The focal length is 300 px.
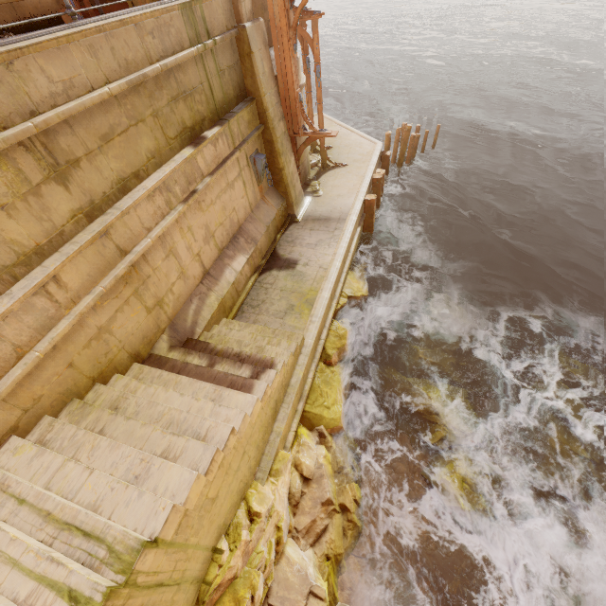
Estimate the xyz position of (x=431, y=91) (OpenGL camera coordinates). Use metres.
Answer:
(10.72, 17.69, -25.33)

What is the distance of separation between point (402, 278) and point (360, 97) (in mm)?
22467

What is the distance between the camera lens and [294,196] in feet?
35.2

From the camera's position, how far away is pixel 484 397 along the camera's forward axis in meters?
8.05

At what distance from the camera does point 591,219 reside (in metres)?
12.8

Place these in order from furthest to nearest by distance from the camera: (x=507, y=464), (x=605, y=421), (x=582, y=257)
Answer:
(x=582, y=257)
(x=605, y=421)
(x=507, y=464)

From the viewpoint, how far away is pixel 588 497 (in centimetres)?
635

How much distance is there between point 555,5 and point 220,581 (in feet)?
231

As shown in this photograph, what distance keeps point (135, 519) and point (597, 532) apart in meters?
8.41

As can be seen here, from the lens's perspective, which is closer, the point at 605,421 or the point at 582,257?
the point at 605,421

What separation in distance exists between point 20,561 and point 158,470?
4.28 feet

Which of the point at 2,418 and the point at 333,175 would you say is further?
the point at 333,175

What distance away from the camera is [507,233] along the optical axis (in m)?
12.8

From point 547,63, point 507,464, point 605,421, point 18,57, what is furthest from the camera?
point 547,63

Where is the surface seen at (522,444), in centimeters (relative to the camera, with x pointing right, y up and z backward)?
(521, -337, -720)

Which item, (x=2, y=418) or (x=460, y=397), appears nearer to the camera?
(x=2, y=418)

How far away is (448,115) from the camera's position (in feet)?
70.8

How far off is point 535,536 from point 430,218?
11.9 m

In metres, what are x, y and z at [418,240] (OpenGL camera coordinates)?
(5.05, 2.74, -13.19)

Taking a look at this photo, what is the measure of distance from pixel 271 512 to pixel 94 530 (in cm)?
305

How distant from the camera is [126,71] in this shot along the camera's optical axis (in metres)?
4.97

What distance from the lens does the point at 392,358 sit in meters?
9.61

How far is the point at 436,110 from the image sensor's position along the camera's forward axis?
22.5 metres
